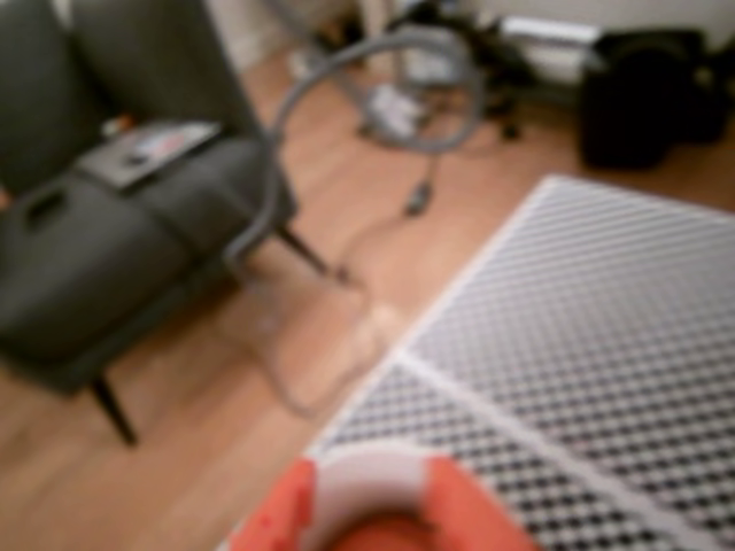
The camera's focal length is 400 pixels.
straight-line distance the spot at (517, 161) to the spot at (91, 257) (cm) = 99
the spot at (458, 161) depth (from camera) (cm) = 114
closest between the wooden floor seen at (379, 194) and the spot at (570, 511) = spot at (570, 511)
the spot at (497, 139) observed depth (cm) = 115
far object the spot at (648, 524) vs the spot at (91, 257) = spot at (91, 257)
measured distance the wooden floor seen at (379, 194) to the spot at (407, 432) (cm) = 96
